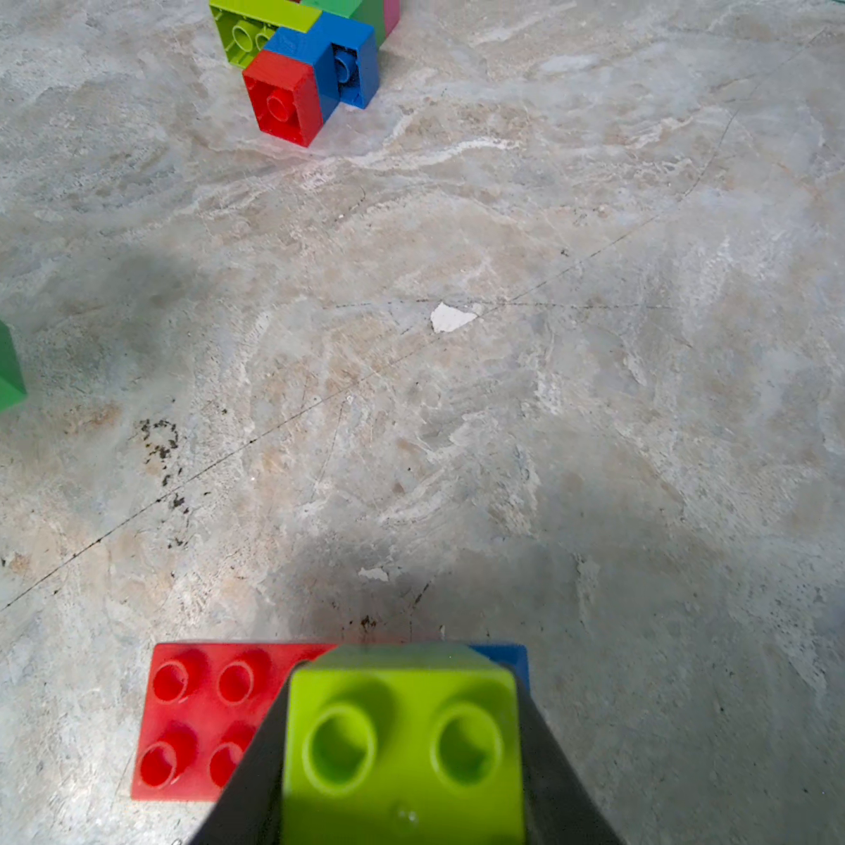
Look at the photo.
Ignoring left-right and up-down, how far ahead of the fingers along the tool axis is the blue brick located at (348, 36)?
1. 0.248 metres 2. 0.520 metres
1
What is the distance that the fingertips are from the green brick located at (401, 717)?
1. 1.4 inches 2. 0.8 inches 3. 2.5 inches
1
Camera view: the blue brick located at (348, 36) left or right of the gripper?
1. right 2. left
2
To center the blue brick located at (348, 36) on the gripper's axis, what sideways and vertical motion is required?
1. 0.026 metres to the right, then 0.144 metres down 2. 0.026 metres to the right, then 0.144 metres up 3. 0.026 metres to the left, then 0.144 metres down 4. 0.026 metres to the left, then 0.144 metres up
4
